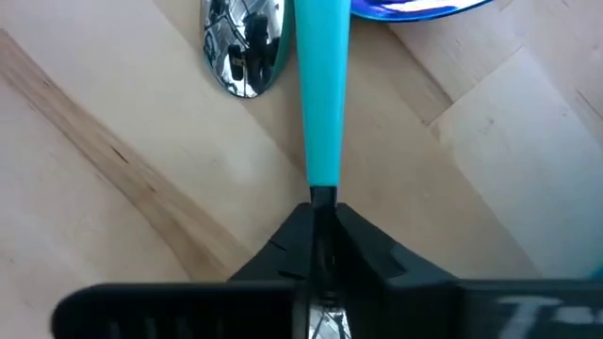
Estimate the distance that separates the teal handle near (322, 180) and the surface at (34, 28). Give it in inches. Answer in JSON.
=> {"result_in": 4.0}
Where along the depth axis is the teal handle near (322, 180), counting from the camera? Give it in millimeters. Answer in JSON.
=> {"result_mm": 89}
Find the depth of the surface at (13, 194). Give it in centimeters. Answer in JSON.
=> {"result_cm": 10.3}
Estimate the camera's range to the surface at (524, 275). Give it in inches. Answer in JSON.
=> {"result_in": 4.3}
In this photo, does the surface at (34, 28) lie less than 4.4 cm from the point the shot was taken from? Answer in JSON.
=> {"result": false}
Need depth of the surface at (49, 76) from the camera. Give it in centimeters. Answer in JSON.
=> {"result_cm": 9.8}
